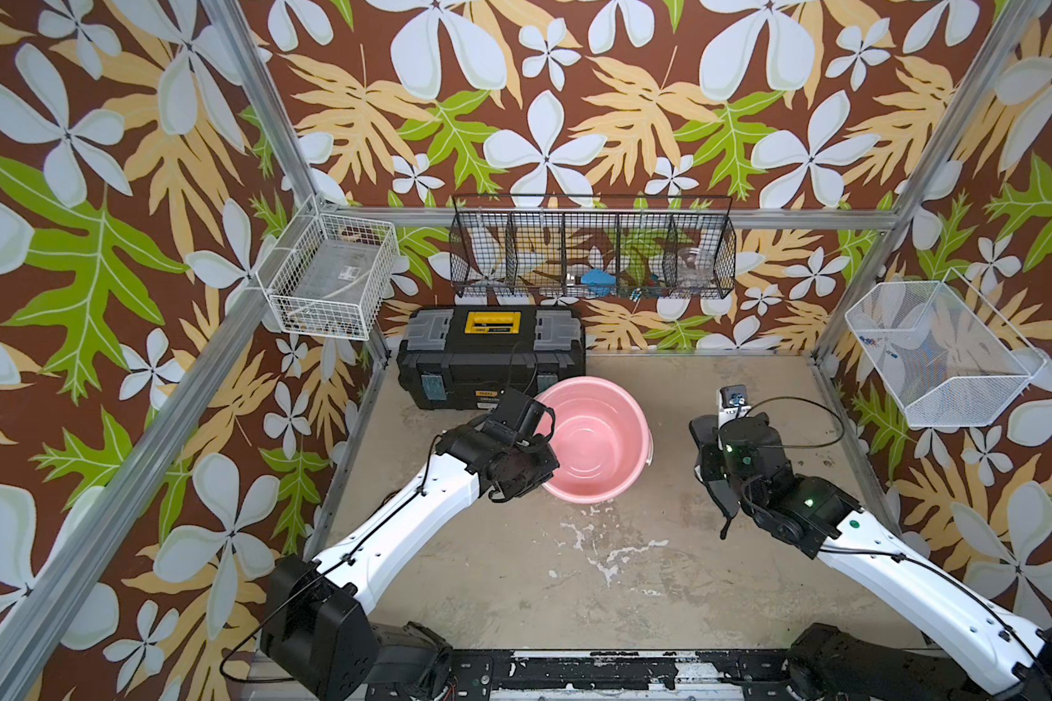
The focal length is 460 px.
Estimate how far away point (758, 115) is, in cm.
81.7
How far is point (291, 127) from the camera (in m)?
0.833
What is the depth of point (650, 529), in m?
0.924
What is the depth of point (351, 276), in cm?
87.2
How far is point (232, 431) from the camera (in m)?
0.722
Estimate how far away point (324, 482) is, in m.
1.023
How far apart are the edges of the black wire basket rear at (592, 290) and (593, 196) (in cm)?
19.2
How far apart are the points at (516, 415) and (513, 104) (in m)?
0.565
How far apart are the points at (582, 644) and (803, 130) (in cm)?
99.9
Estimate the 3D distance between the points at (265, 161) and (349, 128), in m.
0.157
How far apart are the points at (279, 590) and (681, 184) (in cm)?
91.8
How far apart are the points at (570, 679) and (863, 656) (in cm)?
43.8
